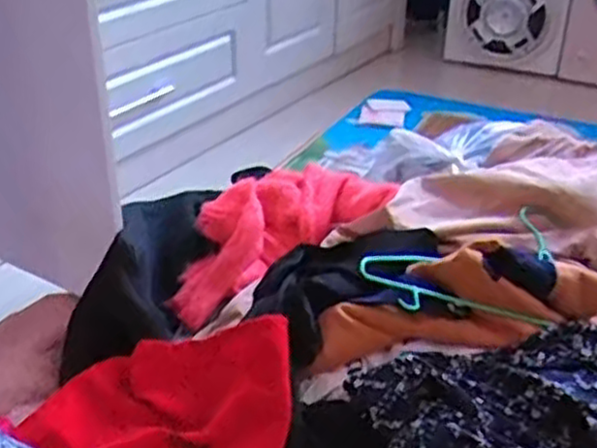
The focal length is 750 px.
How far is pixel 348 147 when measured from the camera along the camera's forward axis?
1.60m

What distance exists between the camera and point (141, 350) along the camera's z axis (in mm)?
806

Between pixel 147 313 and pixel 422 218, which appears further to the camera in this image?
pixel 422 218

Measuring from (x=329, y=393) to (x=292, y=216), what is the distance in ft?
1.01

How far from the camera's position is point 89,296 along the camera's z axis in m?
0.84

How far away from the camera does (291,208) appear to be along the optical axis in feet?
3.42

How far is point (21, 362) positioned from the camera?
0.87 metres

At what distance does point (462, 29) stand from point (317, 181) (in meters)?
1.33

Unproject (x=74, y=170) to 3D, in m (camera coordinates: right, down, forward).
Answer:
(-0.264, -0.063, 0.869)

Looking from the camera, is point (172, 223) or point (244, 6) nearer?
point (172, 223)

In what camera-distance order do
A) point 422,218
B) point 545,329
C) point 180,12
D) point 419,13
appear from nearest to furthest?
point 545,329
point 422,218
point 180,12
point 419,13

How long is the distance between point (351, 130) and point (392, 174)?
1.561 feet

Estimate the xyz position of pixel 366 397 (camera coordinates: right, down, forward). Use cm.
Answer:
(6.5, 16.5, 71.7)

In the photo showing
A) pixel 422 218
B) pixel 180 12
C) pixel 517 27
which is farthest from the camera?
pixel 517 27

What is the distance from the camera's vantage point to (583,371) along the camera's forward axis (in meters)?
0.76

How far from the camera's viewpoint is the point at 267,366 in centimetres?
75.7

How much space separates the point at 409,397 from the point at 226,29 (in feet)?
3.42

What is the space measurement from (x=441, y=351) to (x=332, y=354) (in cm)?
11.9

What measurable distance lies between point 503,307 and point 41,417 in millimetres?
495

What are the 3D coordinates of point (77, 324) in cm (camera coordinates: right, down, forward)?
(-25.4, 11.5, 84.5)

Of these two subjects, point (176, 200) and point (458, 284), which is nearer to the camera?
point (458, 284)

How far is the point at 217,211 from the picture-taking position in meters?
1.02

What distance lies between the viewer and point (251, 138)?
1951mm
